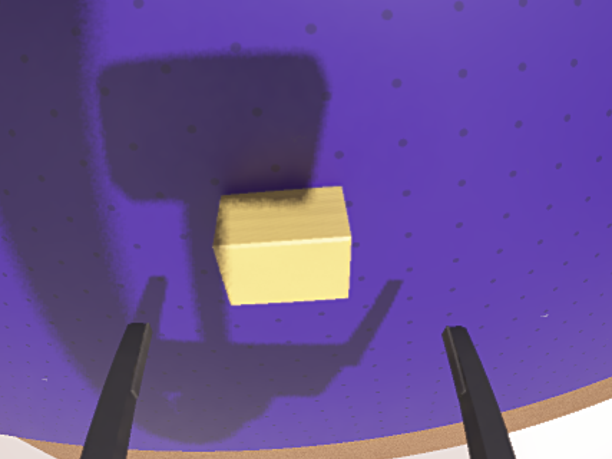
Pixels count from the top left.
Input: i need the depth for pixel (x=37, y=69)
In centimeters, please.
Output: Its depth is about 10 cm.
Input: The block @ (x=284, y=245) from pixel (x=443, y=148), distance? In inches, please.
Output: Roughly 3 in in a straight line.
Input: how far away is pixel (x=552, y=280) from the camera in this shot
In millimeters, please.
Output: The camera is 196 mm from pixel (x=552, y=280).
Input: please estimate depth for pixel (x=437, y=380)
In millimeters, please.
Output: 271 mm, roughly.
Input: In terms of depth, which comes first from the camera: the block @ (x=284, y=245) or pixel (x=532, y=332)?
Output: Pretty sure it's the block @ (x=284, y=245).
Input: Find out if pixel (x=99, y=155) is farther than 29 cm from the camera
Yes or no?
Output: No.
